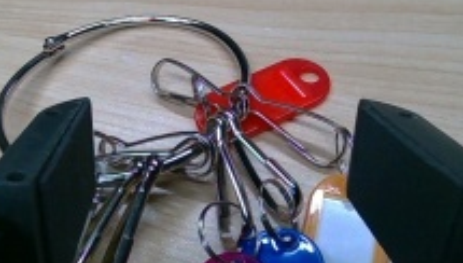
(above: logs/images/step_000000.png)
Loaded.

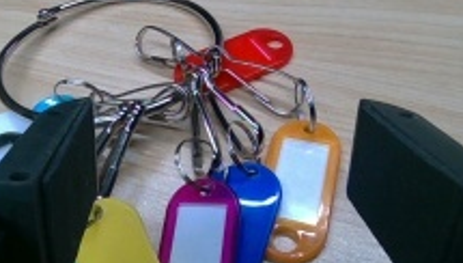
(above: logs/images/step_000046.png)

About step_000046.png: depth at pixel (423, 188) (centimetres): 8
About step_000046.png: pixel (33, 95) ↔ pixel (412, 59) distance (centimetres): 14
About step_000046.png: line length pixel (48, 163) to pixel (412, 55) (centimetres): 15
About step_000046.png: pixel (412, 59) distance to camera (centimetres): 18
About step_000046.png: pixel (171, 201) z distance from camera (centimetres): 13
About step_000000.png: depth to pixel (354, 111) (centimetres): 15
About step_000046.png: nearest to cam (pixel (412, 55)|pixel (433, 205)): pixel (433, 205)
